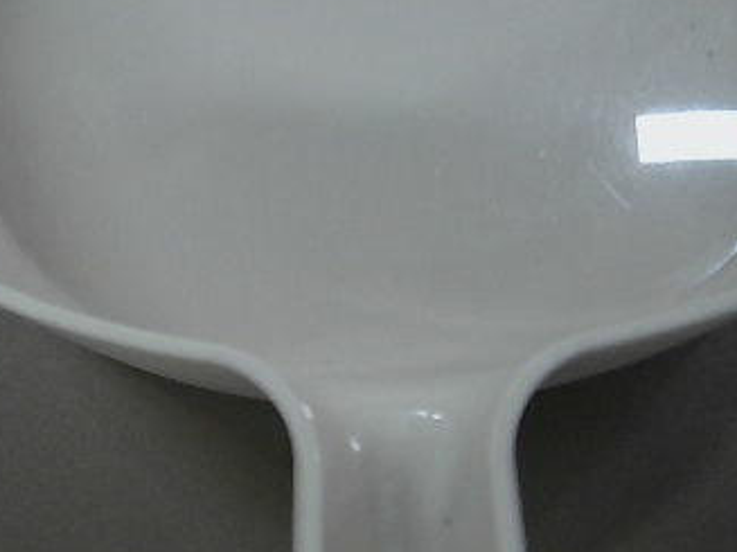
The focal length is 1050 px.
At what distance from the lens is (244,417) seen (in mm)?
213

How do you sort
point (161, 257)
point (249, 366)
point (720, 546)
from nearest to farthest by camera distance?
1. point (249, 366)
2. point (720, 546)
3. point (161, 257)

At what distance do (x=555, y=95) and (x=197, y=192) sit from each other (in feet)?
0.264

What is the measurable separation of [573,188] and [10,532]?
0.450 feet

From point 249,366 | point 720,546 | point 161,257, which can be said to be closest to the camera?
point 249,366

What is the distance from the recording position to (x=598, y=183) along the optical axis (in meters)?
0.228

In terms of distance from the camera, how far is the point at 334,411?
6.17 inches

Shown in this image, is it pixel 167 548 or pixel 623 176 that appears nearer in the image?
pixel 167 548

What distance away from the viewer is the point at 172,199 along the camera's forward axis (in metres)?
0.229

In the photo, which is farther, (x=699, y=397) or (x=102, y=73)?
(x=102, y=73)

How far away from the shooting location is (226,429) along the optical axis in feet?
0.696

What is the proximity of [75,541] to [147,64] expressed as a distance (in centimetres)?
10.9

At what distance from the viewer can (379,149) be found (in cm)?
23.2

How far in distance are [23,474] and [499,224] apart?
0.112 meters

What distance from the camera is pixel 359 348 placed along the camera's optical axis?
0.214 m

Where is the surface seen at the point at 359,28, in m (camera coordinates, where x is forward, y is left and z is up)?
(0.242, 0.002, 0.056)

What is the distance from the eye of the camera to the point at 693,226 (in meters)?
0.223

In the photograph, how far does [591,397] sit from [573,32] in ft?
0.270

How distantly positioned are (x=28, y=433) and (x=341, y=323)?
0.228ft

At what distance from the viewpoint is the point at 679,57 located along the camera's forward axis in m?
0.237

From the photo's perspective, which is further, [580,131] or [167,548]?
[580,131]

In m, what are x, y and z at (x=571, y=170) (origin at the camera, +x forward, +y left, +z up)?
(0.229, -0.042, 0.022)

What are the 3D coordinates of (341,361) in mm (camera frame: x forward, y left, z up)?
(212, 5, -17)
